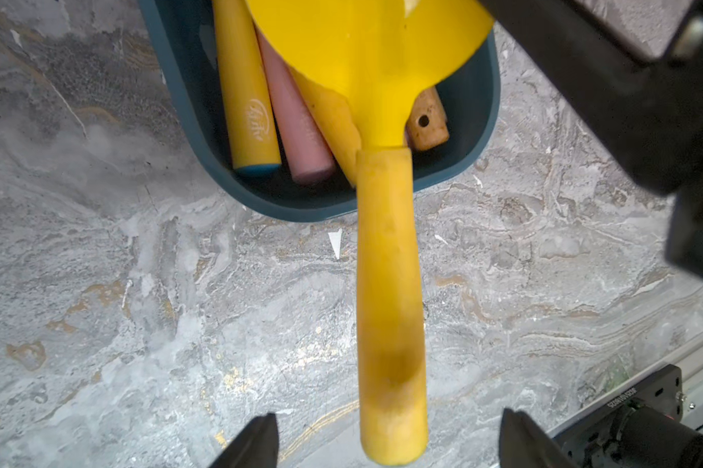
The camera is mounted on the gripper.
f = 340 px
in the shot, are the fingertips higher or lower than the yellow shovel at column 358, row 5 lower
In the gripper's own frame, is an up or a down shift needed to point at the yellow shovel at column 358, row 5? up
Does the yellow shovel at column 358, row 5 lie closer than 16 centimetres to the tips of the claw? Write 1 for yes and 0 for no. 1
